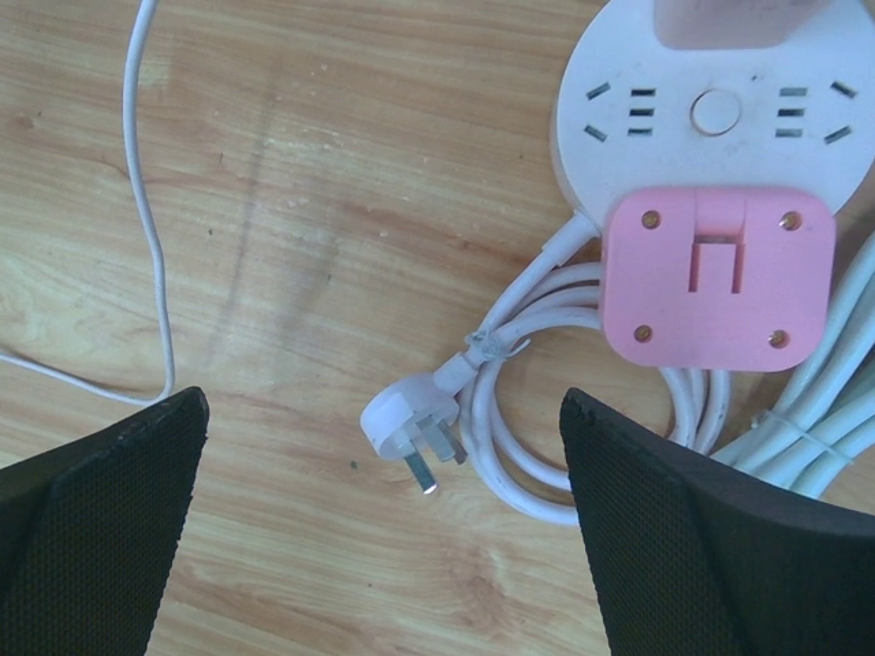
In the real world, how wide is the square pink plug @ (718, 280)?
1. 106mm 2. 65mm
2. 65mm
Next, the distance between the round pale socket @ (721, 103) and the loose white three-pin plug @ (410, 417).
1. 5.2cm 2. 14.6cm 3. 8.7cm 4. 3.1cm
2. 14.6cm
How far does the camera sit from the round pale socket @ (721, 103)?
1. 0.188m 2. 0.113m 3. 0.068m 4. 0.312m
1. 0.188m
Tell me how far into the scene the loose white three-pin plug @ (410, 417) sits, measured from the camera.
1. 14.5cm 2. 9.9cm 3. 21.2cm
3. 21.2cm
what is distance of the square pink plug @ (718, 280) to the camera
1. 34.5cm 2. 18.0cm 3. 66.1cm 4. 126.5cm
2. 18.0cm
